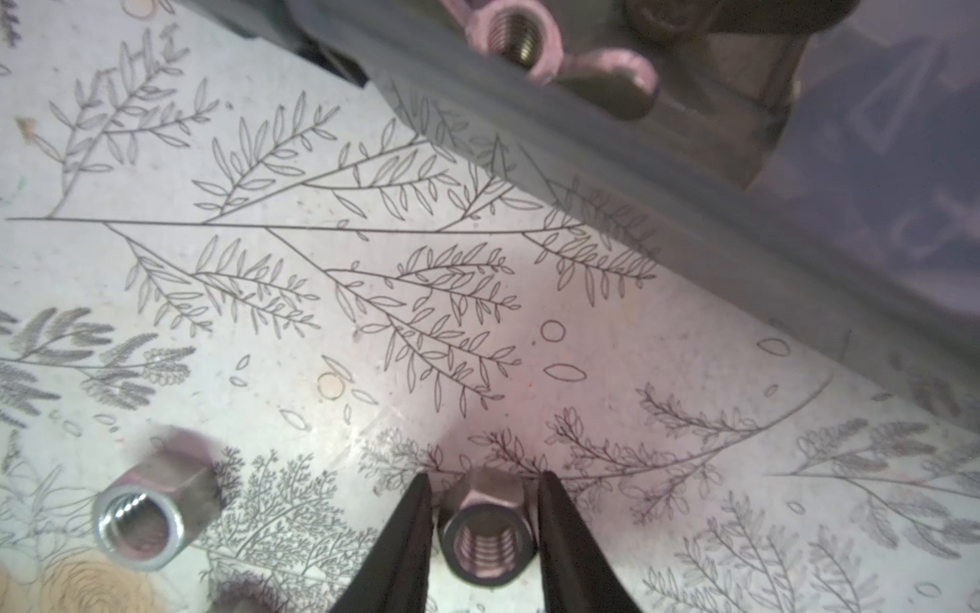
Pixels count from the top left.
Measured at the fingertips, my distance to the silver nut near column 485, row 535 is 1 centimeter.
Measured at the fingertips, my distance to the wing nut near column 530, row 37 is 10 centimeters.
